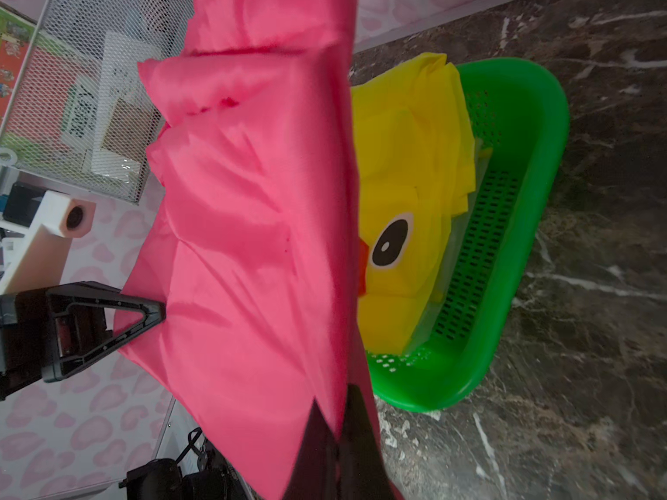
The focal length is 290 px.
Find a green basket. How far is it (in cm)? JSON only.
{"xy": [517, 104], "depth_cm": 23.7}
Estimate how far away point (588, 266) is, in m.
0.240
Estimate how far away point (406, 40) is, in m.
0.457
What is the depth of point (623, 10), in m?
0.266
